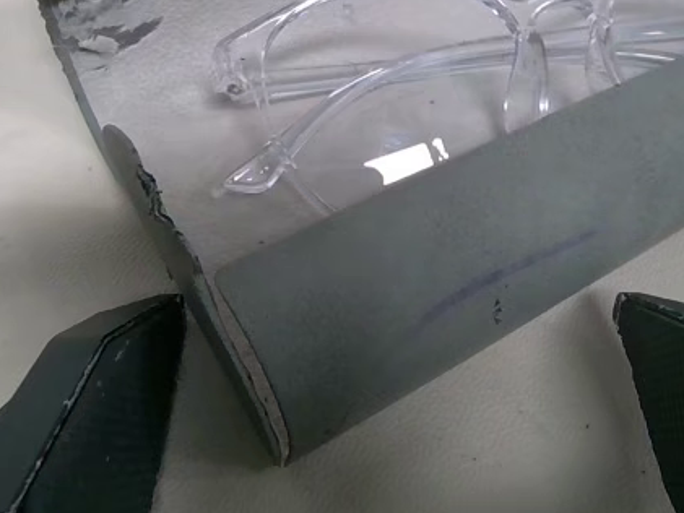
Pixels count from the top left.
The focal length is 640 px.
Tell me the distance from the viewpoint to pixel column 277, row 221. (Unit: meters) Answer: 0.116 m
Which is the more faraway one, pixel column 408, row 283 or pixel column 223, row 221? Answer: Pixel column 223, row 221
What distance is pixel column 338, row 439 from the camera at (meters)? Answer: 0.095 m
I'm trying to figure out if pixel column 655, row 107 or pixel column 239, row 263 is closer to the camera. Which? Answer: Pixel column 239, row 263
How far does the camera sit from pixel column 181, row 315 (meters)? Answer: 0.103 m
